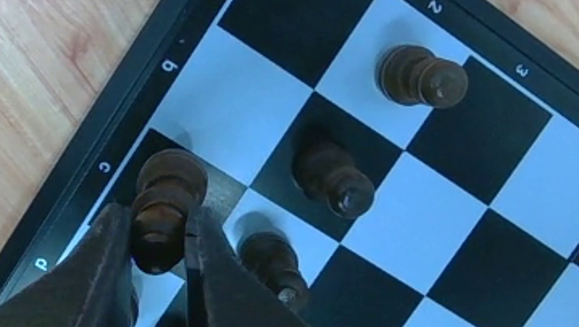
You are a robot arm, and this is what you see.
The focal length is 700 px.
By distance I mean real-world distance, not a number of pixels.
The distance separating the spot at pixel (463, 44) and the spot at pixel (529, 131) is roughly 1.3in.
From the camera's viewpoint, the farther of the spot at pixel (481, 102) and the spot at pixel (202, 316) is the spot at pixel (481, 102).
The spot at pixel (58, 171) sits 7.0in from the camera.
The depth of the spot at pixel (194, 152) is 7.2in.
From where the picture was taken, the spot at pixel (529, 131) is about 8.1in away.
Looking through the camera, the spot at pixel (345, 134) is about 7.6in away.
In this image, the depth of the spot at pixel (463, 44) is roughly 7.7in.
